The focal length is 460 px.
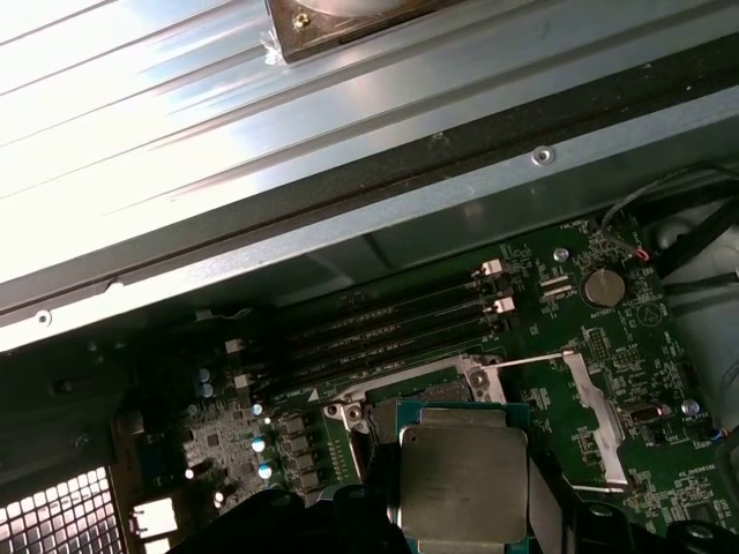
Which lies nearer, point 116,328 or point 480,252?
point 116,328

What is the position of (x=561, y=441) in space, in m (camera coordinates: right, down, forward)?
(0.103, 0.082, 0.240)

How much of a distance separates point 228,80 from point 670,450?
0.34 m

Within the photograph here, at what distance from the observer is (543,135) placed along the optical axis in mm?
108

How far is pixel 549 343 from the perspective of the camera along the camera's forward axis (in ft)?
0.81

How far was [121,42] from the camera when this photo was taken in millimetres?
325

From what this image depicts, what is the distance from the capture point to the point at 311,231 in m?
0.11

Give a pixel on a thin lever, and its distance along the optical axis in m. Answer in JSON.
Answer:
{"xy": [530, 360], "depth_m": 0.245}

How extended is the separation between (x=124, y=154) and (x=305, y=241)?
10.49 inches

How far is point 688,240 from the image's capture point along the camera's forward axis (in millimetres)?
247

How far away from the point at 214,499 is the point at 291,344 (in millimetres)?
99

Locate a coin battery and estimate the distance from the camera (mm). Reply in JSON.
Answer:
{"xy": [602, 286], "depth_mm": 240}

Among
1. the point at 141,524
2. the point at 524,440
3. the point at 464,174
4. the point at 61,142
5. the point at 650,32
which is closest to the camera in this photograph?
the point at 464,174

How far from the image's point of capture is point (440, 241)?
0.689 ft

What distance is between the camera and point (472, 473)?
147mm

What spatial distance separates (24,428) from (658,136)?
0.756 ft

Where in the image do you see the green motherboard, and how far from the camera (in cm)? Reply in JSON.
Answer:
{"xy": [647, 345], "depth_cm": 23.8}

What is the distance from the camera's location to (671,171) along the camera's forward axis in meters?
0.20

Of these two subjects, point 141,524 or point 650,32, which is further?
point 650,32

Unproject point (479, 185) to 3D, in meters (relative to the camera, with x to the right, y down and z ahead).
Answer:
(0.027, -0.024, 0.110)

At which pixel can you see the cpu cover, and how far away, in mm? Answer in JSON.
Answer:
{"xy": [595, 404], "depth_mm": 193}
